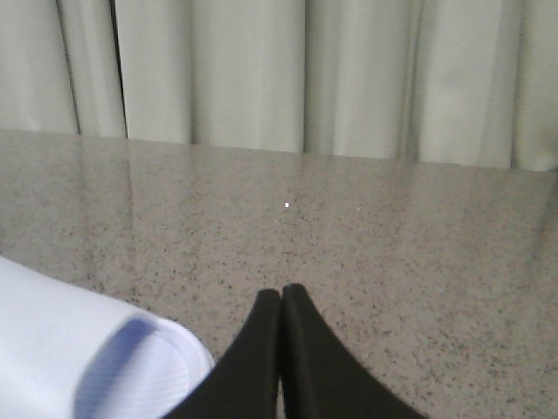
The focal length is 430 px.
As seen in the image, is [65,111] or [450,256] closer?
[450,256]

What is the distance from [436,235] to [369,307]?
14.2 centimetres

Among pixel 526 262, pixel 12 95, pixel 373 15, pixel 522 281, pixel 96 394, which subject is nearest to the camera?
pixel 96 394

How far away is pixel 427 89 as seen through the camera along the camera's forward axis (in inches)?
23.39

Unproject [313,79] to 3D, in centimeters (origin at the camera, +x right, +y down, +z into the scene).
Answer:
(4.9, -18.3, 60.8)

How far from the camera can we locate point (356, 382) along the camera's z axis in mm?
71

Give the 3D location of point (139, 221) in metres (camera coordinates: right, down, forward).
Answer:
(-0.125, 0.011, 0.393)

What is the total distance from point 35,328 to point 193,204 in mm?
259

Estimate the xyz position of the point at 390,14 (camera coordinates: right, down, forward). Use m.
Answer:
(0.145, -0.253, 0.562)

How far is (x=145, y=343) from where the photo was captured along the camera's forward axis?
216mm

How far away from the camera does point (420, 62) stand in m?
0.587

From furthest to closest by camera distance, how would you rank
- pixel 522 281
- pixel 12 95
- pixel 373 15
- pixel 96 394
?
pixel 12 95 → pixel 373 15 → pixel 522 281 → pixel 96 394

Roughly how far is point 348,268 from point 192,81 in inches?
16.42

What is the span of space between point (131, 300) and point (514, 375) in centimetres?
22.8

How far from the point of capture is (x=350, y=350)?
0.249m

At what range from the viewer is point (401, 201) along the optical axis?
0.469m

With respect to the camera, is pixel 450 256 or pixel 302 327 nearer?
pixel 302 327

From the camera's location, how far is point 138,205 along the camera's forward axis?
425mm

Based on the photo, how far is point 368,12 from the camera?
1.829 ft

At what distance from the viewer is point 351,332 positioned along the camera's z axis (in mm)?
263

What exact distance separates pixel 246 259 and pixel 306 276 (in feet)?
0.165

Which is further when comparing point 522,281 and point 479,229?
point 479,229

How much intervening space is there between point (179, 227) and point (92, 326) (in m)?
0.198
